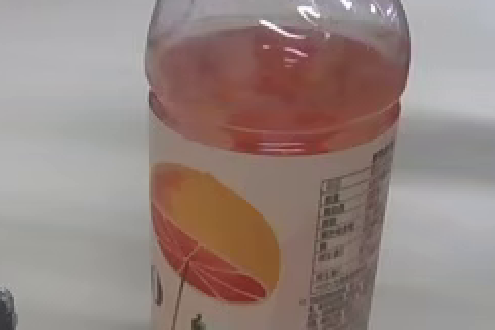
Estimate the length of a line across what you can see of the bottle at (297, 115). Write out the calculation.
Physical span ≈ 5.6 cm
Edges: (151, 115), (398, 115)
Apparent span = 398 − 151 = 247 px
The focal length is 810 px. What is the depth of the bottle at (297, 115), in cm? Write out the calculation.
Distance from the camera = focal length × physical span ÷ apparent span = 810 × 5.6 ÷ 247 = 18.4 cm
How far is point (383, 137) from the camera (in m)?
0.183
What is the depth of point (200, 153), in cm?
17.4
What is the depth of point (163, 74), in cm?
17.4
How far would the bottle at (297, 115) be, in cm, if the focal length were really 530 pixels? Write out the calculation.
Distance from the camera = focal length × physical span ÷ apparent span = 530 × 5.6 ÷ 247 = 12.0 cm
